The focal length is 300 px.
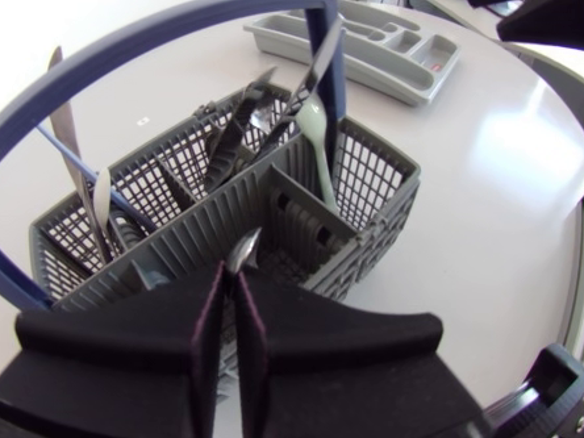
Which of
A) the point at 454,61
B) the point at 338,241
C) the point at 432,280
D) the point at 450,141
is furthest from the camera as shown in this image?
the point at 454,61

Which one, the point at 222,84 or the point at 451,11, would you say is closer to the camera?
the point at 222,84

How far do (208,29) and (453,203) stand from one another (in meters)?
0.666

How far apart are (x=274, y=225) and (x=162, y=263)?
8.5 cm

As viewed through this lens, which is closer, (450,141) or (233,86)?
(450,141)

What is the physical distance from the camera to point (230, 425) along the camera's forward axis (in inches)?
7.32

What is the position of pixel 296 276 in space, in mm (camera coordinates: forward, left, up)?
(223, -4, -44)

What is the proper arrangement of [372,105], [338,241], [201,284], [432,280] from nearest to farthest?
[201,284]
[338,241]
[432,280]
[372,105]

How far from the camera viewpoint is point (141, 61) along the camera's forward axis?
539 millimetres

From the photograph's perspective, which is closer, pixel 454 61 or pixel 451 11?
pixel 454 61

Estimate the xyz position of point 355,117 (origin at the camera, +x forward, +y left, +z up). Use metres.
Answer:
(0.381, -0.090, 0.133)

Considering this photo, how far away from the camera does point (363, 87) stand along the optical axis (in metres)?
0.424

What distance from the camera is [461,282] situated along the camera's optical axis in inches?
9.79

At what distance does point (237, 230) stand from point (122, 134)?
1.037ft

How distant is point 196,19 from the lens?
84mm

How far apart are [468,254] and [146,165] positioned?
0.305 meters

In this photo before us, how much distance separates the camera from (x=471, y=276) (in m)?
0.250

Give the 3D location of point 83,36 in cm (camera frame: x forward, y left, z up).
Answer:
(42.1, 41.9, 38.4)

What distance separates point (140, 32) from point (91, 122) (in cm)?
46.0

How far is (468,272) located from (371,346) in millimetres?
266

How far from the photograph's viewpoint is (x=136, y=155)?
184mm

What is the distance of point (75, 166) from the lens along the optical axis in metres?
0.152

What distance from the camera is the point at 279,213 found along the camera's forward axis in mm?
202
